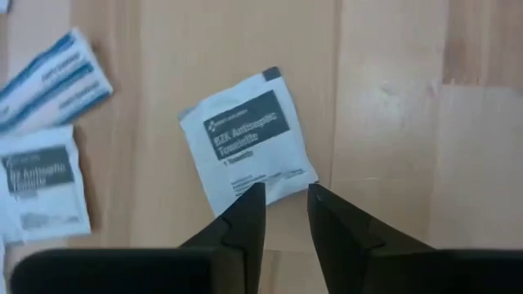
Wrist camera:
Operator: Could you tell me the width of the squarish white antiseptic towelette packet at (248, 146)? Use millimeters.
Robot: About 51 mm across.
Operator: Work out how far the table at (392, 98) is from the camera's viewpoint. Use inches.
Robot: About 4.4 in from the camera.
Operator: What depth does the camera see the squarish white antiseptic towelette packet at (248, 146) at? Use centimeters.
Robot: Maybe 12.0 cm.
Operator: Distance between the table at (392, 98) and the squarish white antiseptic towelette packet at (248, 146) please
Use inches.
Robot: About 2.6 in apart.
